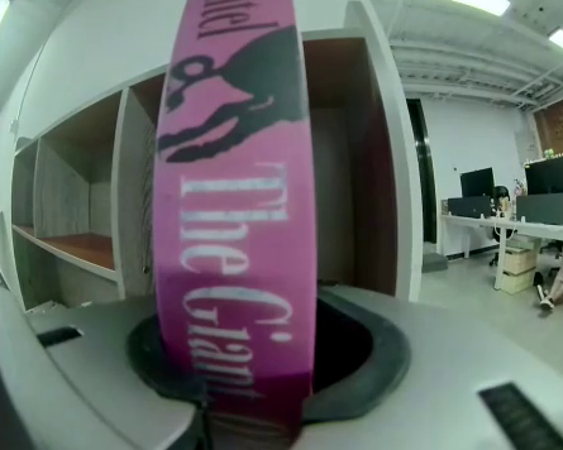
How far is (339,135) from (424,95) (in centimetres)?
384.3

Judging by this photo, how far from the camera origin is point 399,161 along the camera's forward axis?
0.115 meters

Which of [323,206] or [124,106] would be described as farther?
[323,206]

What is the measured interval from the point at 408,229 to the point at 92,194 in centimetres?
56.4

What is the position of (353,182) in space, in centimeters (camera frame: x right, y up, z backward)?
(9.4, 5.3, -23.7)

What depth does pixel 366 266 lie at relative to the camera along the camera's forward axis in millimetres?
206

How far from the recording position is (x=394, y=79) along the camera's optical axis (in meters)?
0.217

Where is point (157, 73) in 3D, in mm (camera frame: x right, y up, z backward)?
(-127, 148, -131)

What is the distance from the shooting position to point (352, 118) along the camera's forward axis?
195 mm

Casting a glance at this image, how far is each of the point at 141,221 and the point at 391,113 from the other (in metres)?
0.263

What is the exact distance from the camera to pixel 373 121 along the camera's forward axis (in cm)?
13.6

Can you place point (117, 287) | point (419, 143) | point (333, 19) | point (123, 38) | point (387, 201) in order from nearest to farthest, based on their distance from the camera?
point (387, 201), point (117, 287), point (333, 19), point (123, 38), point (419, 143)

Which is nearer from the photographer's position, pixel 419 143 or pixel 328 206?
pixel 328 206

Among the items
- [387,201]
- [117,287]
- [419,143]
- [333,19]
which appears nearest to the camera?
[387,201]

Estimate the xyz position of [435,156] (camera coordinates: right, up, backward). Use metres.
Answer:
(2.592, 1.010, -2.567)

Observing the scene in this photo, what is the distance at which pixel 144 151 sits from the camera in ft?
0.590

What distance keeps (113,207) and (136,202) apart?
0.027 metres

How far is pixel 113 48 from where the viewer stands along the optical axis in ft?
0.892

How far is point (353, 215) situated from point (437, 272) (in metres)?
3.128

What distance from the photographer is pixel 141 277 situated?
188 millimetres

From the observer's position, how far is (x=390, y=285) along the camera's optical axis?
5.42 inches

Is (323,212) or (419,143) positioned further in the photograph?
(419,143)

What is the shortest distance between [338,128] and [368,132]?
9.7 centimetres
